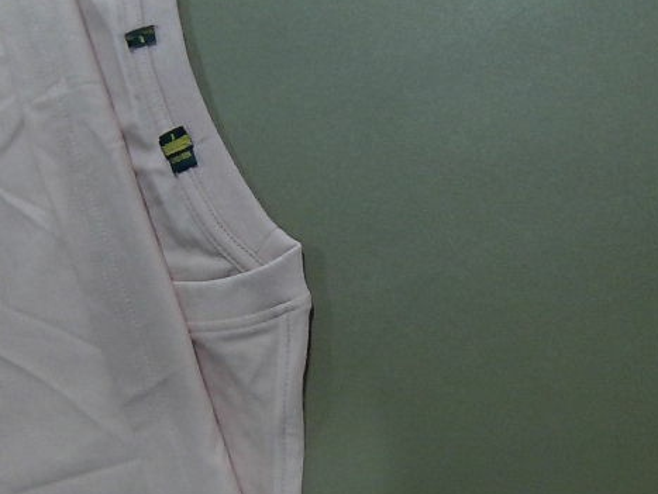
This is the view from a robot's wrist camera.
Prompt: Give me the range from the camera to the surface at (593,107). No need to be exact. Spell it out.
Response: Twenty-three centimetres

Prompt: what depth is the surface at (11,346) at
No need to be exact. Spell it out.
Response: Twenty-eight centimetres

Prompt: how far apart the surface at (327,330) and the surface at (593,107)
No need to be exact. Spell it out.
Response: Thirteen centimetres

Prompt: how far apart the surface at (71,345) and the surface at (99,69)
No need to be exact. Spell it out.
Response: Eleven centimetres

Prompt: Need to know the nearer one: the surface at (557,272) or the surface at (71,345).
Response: The surface at (557,272)

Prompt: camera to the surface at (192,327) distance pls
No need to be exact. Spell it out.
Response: Twenty-six centimetres

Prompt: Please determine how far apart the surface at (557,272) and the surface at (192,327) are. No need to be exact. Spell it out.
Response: Fourteen centimetres

